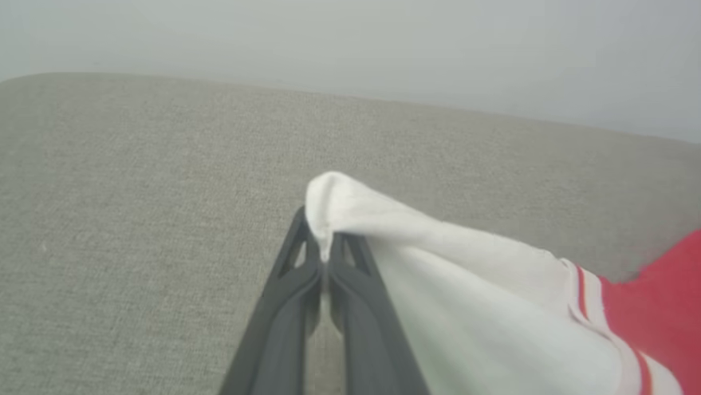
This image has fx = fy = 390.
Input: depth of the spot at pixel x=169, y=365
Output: 6.9 in.
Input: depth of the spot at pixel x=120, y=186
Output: 10.2 in.
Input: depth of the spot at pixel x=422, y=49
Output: 21.9 in.
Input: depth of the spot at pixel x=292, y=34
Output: 21.4 in.
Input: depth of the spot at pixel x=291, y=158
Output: 12.2 in.
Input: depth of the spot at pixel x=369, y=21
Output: 20.9 in.
